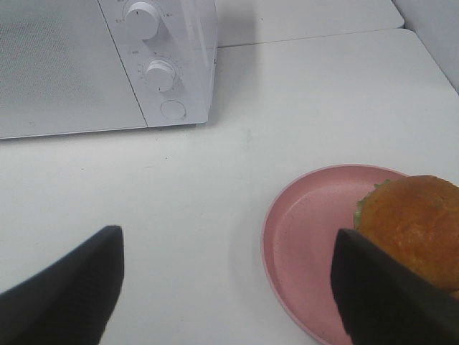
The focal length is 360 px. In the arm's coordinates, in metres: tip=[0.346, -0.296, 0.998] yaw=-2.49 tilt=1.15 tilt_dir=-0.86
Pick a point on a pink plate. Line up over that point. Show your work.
Pink plate: at (309, 237)
Going straight down, the gripper lands: below the picture
Error right in the picture ≈ 0.062 m
Error up in the picture ≈ 0.150 m
Picture right, in the arm's axes = (cos(yaw), sin(yaw)) = (cos(-2.49), sin(-2.49)) = (-0.795, -0.606)
Picture up, in the arm's axes = (-sin(yaw), cos(yaw)) = (0.606, -0.795)
Move = error right × picture right + error up × picture up = 0.062 × (-0.795, -0.606) + 0.150 × (0.606, -0.795) = (0.042, -0.157) m
Target = tip + move = (0.346, -0.296) + (0.042, -0.157) = (0.388, -0.453) m
Length of the move = √(0.042² + (-0.157)²) = 0.163 m
Lined up before the move (within 0.02 m)? 0.163 ≥ 0.02, so no
